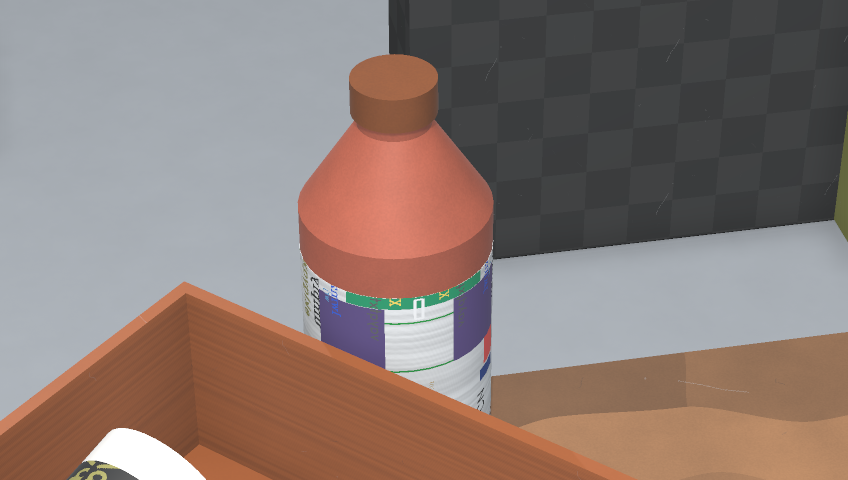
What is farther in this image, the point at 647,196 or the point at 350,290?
the point at 647,196

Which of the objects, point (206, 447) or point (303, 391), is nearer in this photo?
point (303, 391)

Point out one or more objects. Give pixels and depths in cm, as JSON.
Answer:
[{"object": "bottle", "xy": [401, 238], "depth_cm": 71.8}]

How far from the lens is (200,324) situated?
77.6cm

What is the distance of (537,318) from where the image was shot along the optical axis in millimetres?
2212

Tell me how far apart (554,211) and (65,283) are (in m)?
0.525

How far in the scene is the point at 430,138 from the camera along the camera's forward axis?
28.43 inches

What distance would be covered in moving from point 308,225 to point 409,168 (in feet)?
0.140

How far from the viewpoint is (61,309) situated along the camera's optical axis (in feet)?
7.316

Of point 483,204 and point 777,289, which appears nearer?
point 483,204

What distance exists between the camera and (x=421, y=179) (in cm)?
71.9

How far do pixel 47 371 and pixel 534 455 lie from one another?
1.501 meters

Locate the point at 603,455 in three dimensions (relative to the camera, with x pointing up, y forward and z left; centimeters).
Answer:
(-8.2, 81.2, -6.8)

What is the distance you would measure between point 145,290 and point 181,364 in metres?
1.485

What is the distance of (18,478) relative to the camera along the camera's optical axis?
2.379 ft

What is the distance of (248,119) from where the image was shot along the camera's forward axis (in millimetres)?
2531

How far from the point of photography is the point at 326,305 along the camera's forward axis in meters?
0.742

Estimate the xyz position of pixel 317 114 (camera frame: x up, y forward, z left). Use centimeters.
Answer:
(14.9, 253.9, 12.7)
